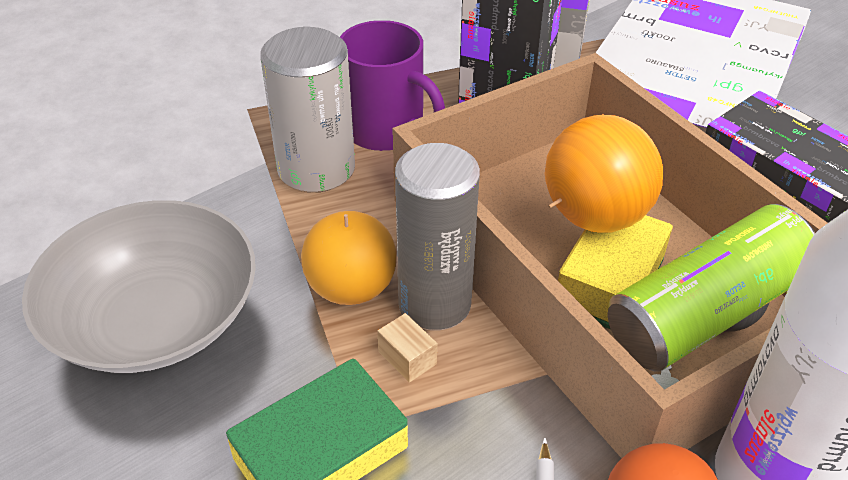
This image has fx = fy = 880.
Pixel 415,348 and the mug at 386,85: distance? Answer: 9.6 inches.
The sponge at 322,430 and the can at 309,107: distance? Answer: 10.0 inches.
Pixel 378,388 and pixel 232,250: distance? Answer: 6.6 inches.
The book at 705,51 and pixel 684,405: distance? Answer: 17.9 inches.
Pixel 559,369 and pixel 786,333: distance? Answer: 6.8 inches.
